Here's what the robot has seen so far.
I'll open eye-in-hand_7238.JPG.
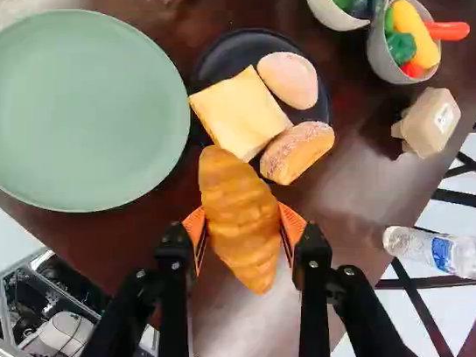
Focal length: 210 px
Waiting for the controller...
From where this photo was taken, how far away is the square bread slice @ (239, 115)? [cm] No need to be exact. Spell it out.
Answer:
thirty centimetres
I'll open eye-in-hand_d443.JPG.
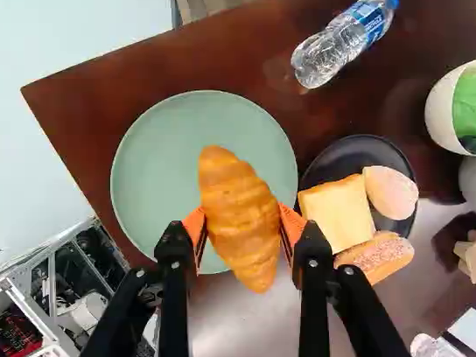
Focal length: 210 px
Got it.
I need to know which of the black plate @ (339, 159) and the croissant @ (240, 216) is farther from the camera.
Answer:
the black plate
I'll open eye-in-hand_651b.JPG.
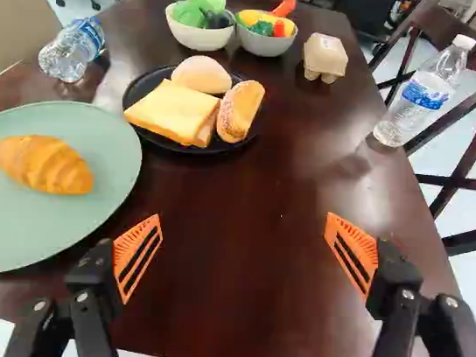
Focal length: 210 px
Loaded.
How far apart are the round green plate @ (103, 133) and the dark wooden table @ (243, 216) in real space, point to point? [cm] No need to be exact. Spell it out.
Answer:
twenty-five centimetres
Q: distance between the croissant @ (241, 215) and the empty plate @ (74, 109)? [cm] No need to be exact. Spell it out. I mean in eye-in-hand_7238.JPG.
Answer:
twenty-seven centimetres
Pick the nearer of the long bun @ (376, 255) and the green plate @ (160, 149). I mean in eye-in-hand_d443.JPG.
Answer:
the green plate
